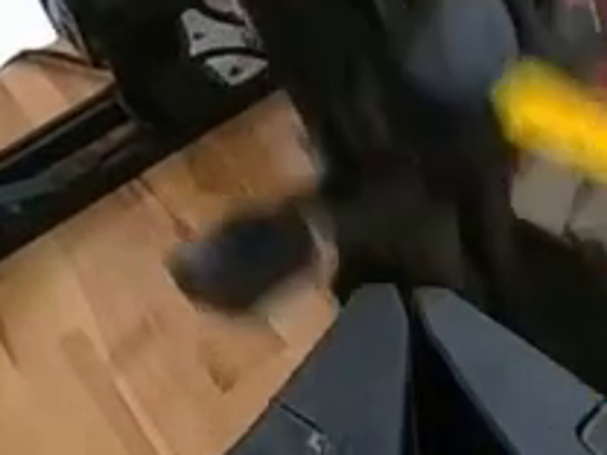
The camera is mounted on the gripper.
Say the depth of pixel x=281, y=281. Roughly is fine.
roughly 29 cm
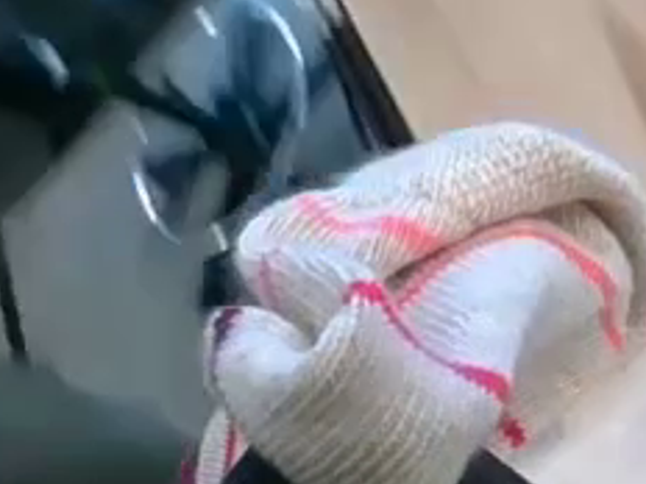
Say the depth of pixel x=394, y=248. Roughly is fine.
roughly 9 cm
